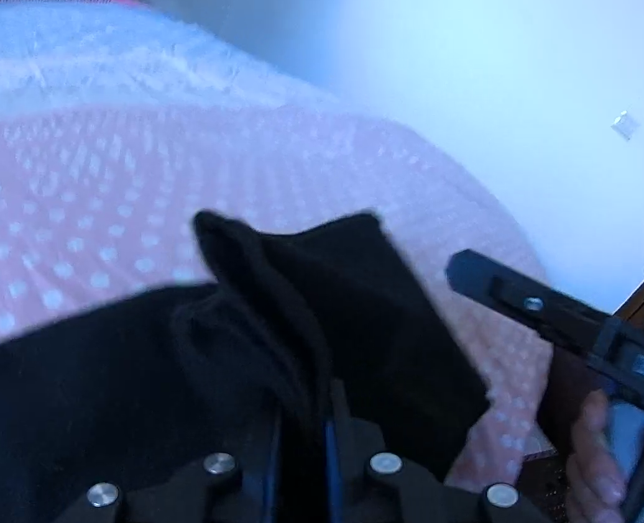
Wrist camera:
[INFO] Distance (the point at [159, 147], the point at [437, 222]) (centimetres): 28.0
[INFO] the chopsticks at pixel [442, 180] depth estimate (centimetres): Not visible
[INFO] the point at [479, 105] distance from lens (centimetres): 113.8
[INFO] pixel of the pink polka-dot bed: [2, 194]
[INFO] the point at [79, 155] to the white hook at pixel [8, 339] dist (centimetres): White hook not visible
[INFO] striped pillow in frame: 0
